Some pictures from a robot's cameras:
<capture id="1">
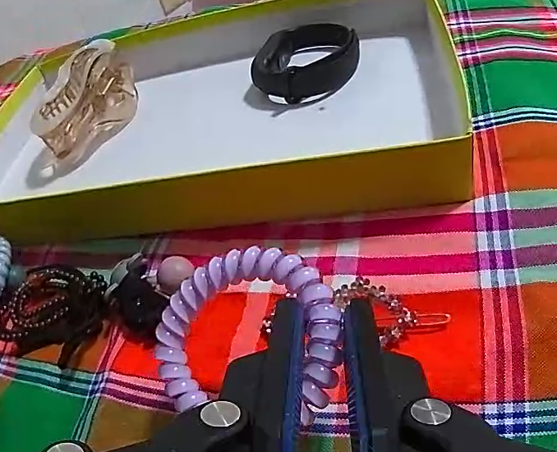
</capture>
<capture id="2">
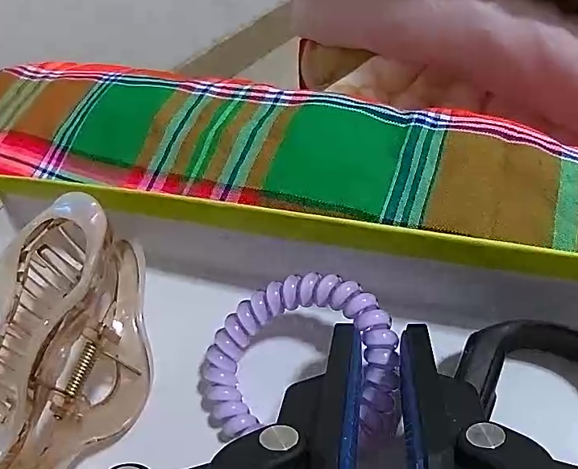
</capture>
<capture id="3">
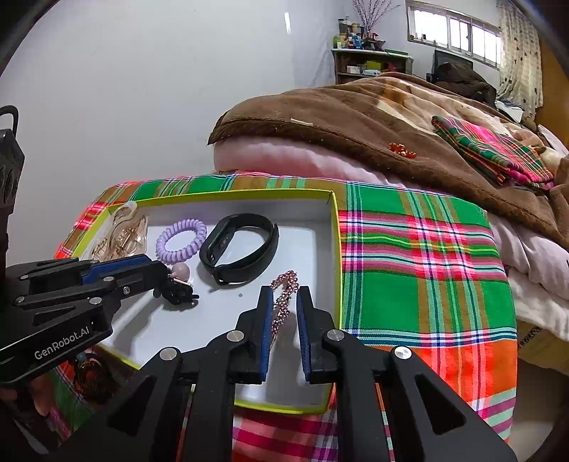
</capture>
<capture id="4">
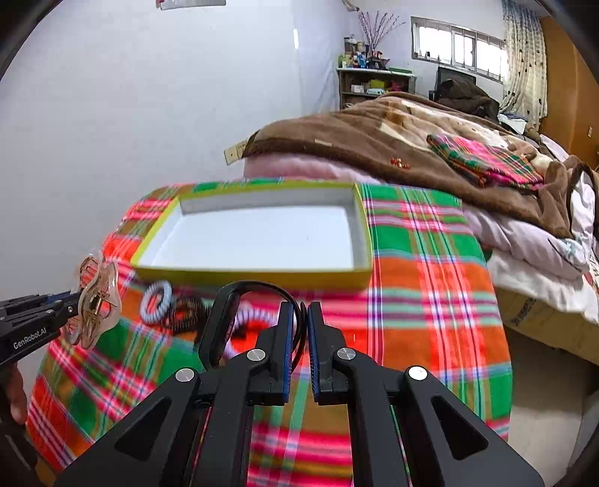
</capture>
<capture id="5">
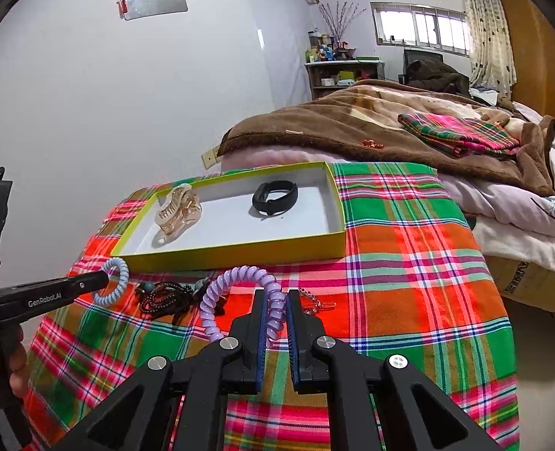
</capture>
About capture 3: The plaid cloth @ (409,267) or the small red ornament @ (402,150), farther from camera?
My answer is the small red ornament.

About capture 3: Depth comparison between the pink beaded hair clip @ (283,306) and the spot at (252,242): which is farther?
Farther: the spot at (252,242)

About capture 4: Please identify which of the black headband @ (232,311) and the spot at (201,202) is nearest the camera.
The black headband @ (232,311) is nearer the lens.

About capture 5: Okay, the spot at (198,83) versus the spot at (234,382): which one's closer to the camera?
The spot at (234,382) is nearer the lens.

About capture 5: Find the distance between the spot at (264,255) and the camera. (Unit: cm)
Depth: 21.7 centimeters.

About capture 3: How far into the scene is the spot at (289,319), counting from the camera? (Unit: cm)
13.4 centimeters.

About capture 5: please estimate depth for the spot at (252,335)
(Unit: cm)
Somewhere near 8.2 centimeters.

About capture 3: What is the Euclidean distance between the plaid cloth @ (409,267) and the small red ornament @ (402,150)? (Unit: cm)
Somewhere around 27.5 centimeters.

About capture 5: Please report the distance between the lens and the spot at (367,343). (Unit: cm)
Maybe 14.6 centimeters.

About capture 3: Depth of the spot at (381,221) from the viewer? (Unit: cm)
That's 18.0 centimeters.

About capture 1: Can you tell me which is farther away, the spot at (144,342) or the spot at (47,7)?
I'd go with the spot at (47,7).

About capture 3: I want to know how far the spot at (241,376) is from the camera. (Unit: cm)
Depth: 6.2 centimeters.

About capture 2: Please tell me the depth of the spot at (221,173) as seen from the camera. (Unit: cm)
Roughly 18.8 centimeters from the viewpoint.

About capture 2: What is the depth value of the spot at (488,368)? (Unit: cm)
Maybe 10.9 centimeters.

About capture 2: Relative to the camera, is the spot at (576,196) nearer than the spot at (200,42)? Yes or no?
Yes.

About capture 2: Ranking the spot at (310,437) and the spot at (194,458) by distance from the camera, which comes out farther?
I think the spot at (194,458).

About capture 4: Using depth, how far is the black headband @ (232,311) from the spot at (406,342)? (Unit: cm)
Somewhere around 14.6 centimeters.

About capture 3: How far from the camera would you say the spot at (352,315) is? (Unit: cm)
It's about 12.9 centimeters away.

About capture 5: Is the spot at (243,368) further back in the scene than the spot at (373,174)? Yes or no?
No.

